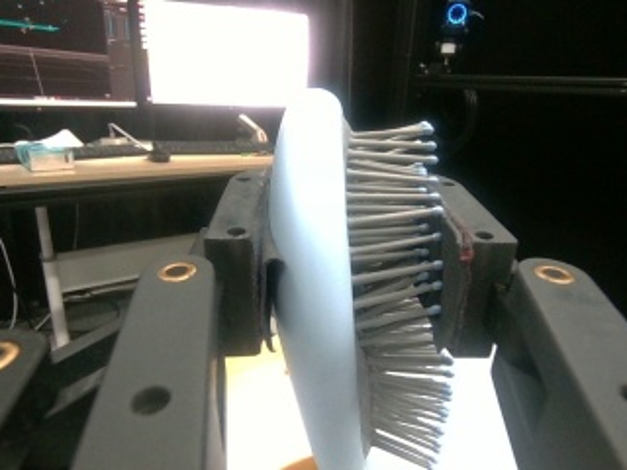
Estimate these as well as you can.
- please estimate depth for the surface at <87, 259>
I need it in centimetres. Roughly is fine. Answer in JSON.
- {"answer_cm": 155}
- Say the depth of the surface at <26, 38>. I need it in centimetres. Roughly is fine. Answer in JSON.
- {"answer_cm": 125}
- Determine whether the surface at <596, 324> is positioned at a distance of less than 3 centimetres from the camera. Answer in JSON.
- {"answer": false}
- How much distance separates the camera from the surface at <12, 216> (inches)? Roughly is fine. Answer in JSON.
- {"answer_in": 54}
